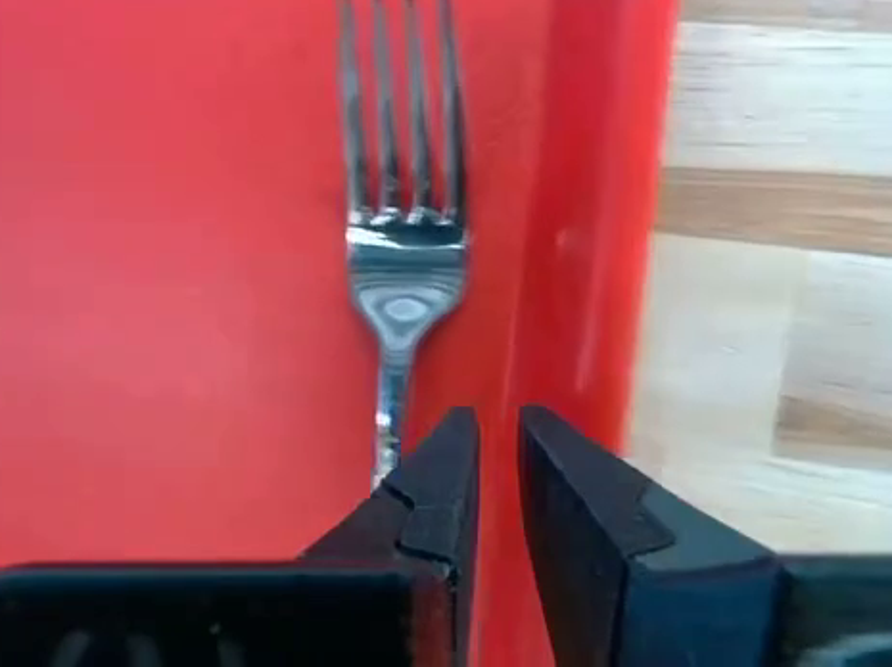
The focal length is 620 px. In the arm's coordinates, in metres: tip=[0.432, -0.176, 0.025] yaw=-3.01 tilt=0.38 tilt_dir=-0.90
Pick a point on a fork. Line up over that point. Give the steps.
Fork: at (407, 244)
Going straight down, the gripper lands at: (516, 404)
Gap right in the image ≈ -0.024 m
Gap up in the image ≈ 0.034 m
Image right, in the arm's axes = (cos(yaw), sin(yaw)) = (cos(-3.01), sin(-3.01)) = (-0.991, -0.131)
Image up, in the arm's axes = (-sin(yaw), cos(yaw)) = (0.131, -0.991)
Move = gap right * image right + gap up * image up = -0.024 * (-0.991, -0.131) + 0.034 * (0.131, -0.991) = (0.028, -0.031) m
New position = tip + move = (0.432, -0.176) + (0.028, -0.031) = (0.460, -0.207) m
Length of the move = sqrt(0.028^2 + (-0.031)^2) = 0.042 m
Already lined up (within 0.02 m)? 0.042 >= 0.02, so no
